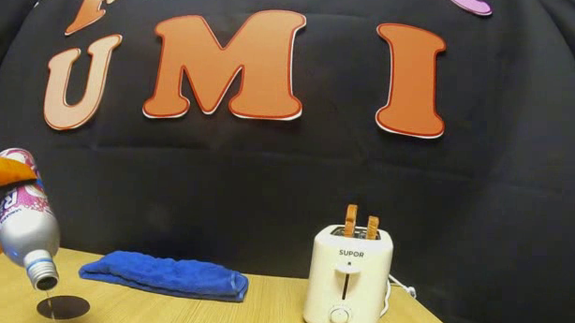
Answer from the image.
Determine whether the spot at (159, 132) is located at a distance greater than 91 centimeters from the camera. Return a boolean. false
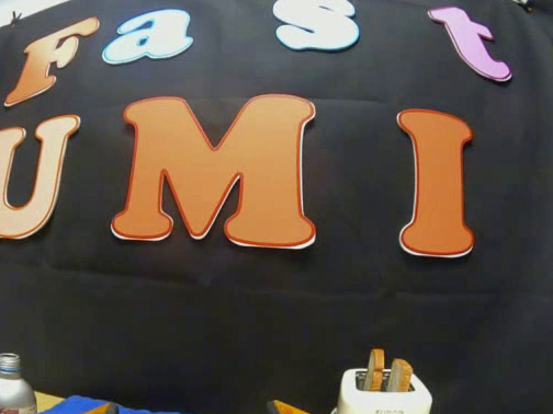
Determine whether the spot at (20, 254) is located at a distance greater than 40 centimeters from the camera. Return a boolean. true
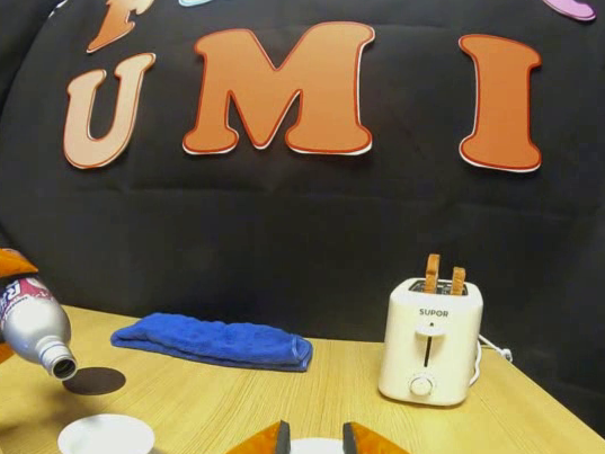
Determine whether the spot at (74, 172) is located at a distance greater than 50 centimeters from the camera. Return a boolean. true
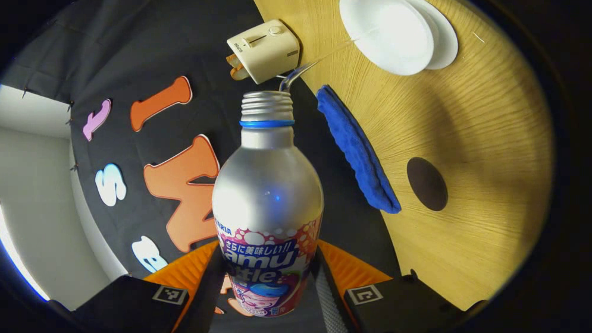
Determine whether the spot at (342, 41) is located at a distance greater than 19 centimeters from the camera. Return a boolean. true
